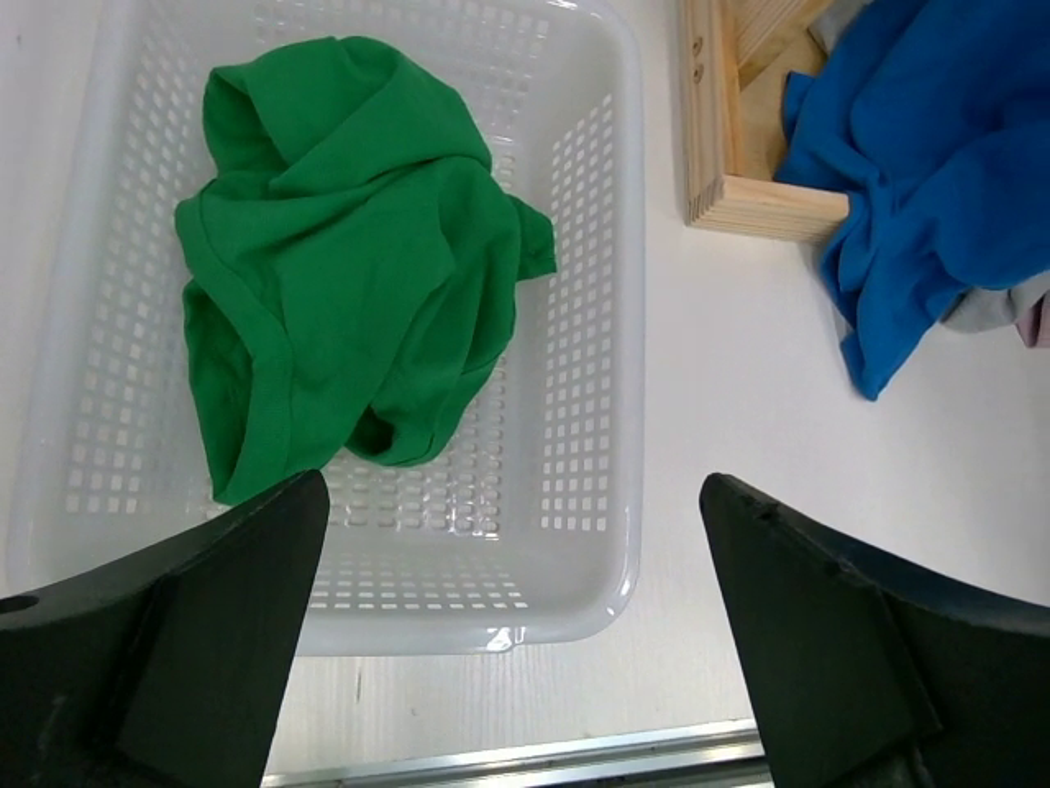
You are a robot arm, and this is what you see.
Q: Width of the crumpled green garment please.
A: 21.3 cm
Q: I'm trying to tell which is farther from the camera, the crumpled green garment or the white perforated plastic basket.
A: the white perforated plastic basket
